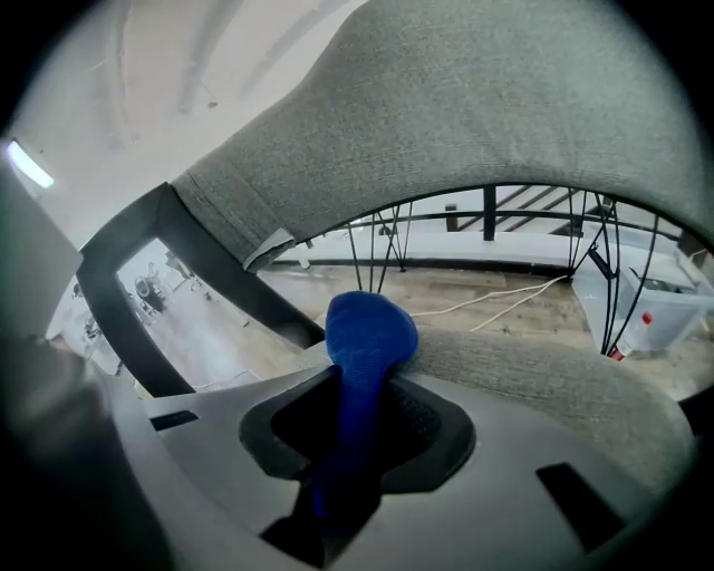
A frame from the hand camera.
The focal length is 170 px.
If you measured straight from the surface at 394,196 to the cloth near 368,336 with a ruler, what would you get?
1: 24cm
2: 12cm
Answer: 2
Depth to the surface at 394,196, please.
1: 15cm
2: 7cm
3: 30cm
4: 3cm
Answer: 1
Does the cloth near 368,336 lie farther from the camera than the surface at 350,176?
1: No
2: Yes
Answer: 1
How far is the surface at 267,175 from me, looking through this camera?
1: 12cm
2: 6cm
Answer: 1
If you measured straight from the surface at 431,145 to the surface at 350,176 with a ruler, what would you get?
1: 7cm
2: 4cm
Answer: 1
